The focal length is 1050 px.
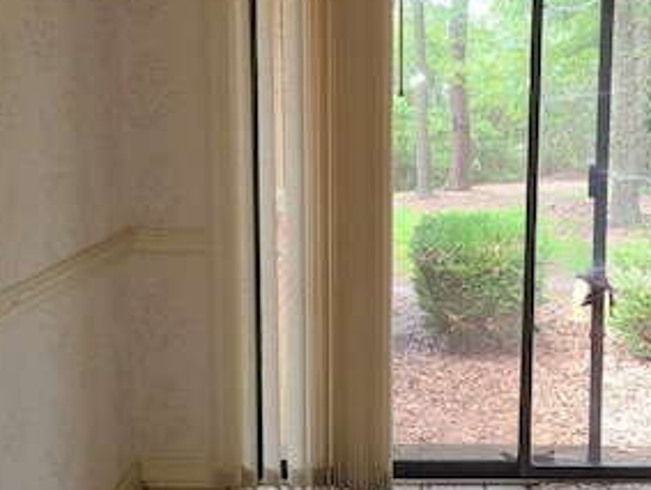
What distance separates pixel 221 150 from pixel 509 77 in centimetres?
91

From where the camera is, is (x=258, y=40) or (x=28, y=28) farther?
(x=258, y=40)

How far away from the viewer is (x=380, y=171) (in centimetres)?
318

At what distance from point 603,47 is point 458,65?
0.45 m

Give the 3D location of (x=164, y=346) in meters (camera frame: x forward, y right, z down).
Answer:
(3.37, -0.50, 0.32)

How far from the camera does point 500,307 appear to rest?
3336 mm

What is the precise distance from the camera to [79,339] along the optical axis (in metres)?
2.88

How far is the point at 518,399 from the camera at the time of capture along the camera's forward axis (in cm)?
337

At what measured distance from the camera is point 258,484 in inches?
133

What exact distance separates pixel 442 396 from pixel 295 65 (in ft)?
3.79

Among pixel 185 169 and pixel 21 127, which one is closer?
pixel 21 127

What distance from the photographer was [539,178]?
3.26 meters

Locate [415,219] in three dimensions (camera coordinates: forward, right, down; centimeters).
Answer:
(331, 28, -8)

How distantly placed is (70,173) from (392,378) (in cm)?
115

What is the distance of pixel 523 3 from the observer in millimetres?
3194

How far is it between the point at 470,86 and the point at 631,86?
0.50 meters

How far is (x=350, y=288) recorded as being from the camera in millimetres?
3243

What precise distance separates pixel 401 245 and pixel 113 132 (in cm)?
92

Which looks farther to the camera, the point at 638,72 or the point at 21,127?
the point at 638,72

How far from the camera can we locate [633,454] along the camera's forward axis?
3411 millimetres

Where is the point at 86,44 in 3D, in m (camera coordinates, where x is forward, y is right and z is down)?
(2.96, -0.63, -0.53)
